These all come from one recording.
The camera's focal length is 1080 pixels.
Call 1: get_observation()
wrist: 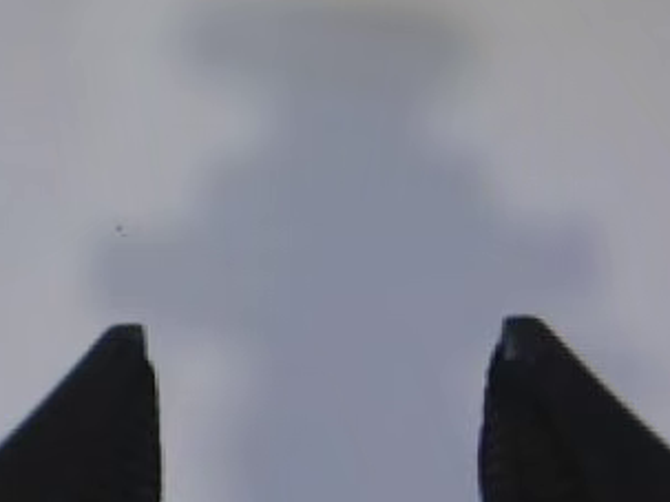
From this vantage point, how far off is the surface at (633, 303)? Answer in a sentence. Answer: Looking through the camera, the surface at (633, 303) is about 380 mm away.
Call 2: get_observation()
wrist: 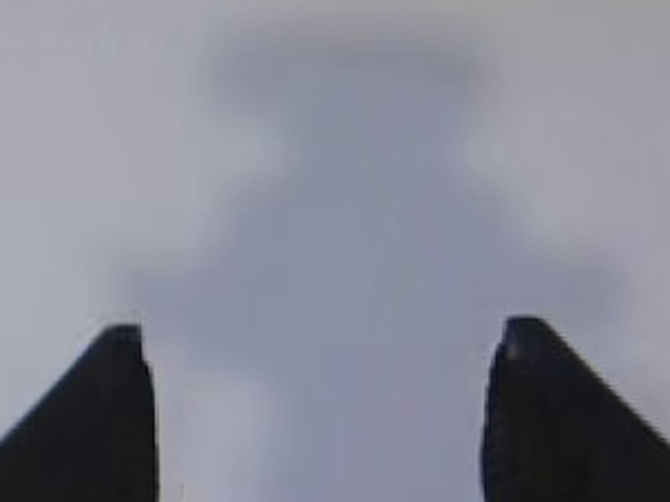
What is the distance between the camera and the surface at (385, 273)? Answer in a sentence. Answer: The surface at (385, 273) lies at roughly 384 mm from the camera.
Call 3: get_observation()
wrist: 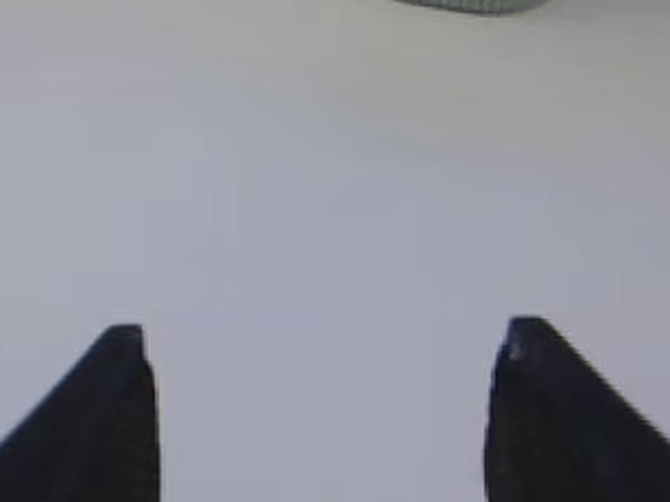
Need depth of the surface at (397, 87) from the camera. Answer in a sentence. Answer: The surface at (397, 87) lies at roughly 481 mm from the camera.
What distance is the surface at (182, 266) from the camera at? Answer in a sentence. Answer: The range from the camera to the surface at (182, 266) is 420 mm.
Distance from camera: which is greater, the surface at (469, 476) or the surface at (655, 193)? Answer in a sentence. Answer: Of the surface at (469, 476) and the surface at (655, 193), the more remote from the camera is the surface at (655, 193).
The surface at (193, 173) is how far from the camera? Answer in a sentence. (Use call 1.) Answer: The camera's distance to the surface at (193, 173) comes out to 382 mm.
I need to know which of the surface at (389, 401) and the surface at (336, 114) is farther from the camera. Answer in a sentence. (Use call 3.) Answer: Seen from the camera, of the surface at (389, 401) and the surface at (336, 114) the further one is the surface at (336, 114).
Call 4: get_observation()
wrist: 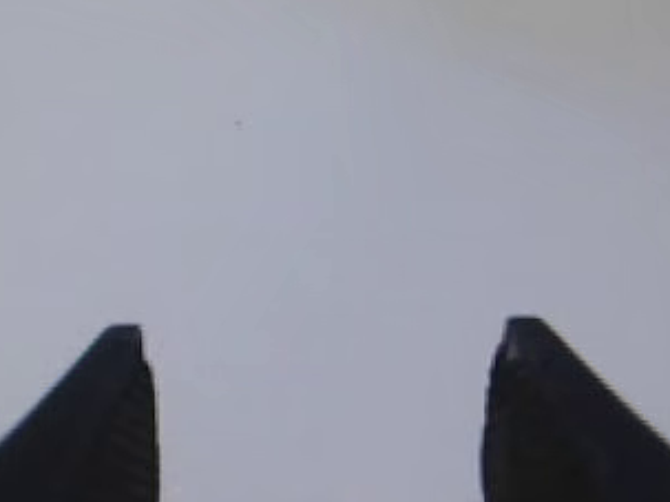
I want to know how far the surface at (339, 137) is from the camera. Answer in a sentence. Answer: In this image, the depth of the surface at (339, 137) is roughly 410 mm.
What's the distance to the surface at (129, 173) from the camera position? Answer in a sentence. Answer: The surface at (129, 173) sits 398 mm from the camera.
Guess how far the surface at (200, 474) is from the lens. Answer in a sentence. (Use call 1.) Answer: The distance between the lens and the surface at (200, 474) is 360 mm.
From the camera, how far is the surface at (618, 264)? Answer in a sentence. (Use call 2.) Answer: Seen from the camera, the surface at (618, 264) lies at a depth of 387 mm.
